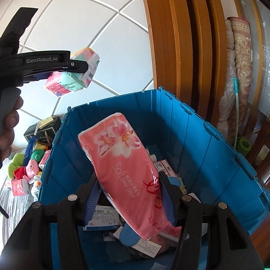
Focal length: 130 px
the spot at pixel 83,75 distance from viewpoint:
16 cm
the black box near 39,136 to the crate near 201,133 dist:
85 cm
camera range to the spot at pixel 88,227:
25 cm
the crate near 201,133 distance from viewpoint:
30 cm
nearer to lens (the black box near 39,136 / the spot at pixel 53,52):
The spot at pixel 53,52
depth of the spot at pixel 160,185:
11 cm
